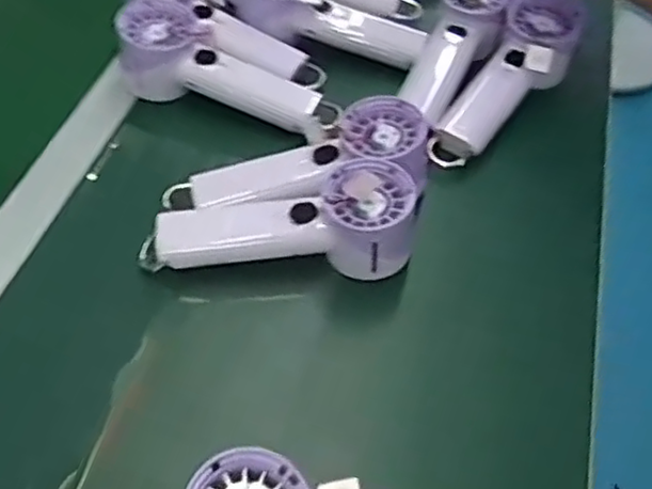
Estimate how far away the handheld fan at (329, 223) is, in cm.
51.3
